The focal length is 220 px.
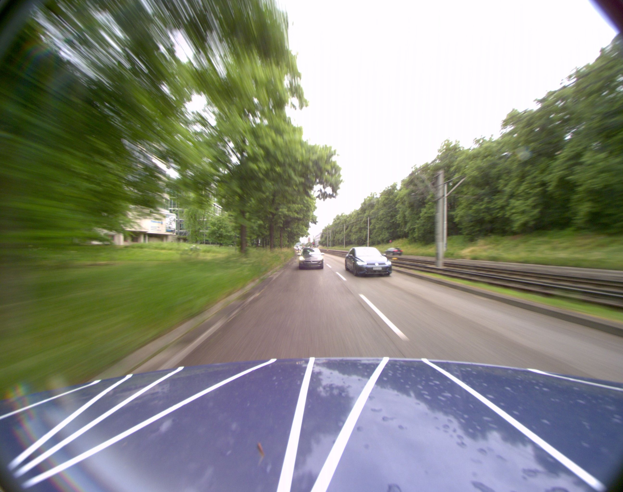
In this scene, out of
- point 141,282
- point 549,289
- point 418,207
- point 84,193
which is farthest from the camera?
point 418,207

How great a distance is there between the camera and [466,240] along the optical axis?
32.0m

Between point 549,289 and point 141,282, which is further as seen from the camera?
point 549,289

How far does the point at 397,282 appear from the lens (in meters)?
9.55

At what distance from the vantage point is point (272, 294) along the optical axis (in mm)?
7794

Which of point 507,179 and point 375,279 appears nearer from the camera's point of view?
point 375,279

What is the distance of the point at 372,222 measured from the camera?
2657 inches

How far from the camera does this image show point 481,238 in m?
29.5

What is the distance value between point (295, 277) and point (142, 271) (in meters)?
6.57

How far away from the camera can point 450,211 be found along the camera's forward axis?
37.0m

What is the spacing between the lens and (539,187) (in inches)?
895

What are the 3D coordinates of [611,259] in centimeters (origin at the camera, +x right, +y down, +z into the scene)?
(2058, 77, 1507)

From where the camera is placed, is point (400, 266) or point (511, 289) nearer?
point (511, 289)

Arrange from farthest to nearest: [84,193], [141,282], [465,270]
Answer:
[465,270], [141,282], [84,193]

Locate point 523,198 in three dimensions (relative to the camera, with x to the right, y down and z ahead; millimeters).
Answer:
(22557, -5322, 23455)

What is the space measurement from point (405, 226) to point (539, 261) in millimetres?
32783

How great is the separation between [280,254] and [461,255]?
23758 millimetres

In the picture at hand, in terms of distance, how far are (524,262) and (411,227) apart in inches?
999

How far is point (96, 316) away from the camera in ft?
9.32

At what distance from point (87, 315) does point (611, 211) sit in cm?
3019

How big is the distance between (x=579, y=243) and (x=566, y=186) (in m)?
5.56

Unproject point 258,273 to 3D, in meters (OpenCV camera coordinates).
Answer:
(-2.37, 1.11, 9.60)

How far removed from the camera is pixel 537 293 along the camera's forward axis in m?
7.90
